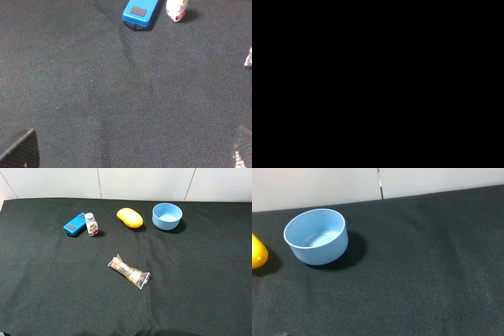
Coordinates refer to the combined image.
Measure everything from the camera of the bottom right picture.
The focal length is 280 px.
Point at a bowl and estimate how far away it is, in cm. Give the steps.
Pixel: (319, 252)
Edge pixels: (290, 247), (345, 227)
Apparent size = sqrt((345 - 290)**2 + (247 - 227)**2) = 59 px
Actual size ~ 9.9 cm
Distance from the camera = focal length * actual size / apparent size = 280 * 9.9 / 59 = 47.0 cm
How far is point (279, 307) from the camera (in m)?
0.470
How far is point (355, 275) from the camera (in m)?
0.502
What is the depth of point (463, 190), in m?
0.646
